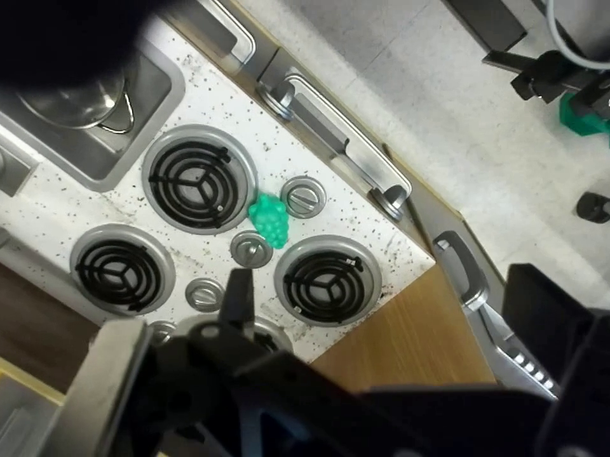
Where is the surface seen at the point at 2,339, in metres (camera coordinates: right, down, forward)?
(-0.347, 0.128, 0.533)

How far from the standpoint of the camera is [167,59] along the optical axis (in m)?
0.478

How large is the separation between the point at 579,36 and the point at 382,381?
375mm

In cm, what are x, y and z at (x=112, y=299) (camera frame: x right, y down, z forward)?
(-25.4, 9.3, 61.1)

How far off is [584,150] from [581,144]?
17mm

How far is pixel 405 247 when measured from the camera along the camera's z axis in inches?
22.35

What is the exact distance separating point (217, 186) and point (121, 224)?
0.465ft

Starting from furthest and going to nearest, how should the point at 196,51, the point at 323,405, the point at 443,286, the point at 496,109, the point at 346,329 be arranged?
1. the point at 496,109
2. the point at 346,329
3. the point at 443,286
4. the point at 196,51
5. the point at 323,405

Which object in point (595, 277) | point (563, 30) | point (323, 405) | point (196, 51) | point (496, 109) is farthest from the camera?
point (595, 277)

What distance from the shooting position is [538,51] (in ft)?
3.213

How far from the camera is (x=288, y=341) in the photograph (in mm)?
640

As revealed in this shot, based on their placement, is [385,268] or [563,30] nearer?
[563,30]

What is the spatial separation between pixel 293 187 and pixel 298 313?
0.175 m

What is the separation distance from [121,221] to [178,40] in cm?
22.9

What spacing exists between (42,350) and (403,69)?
85.3 centimetres

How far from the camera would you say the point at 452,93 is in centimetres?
103.2

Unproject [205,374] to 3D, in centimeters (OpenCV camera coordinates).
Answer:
(-2.1, 3.1, 10.0)

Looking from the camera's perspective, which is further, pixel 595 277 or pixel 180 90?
pixel 595 277

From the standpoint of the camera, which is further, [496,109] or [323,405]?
[496,109]

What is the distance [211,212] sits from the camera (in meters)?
0.550

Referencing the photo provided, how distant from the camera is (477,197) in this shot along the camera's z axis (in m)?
1.139

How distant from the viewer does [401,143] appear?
1.086 metres

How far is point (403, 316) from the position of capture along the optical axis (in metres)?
0.561
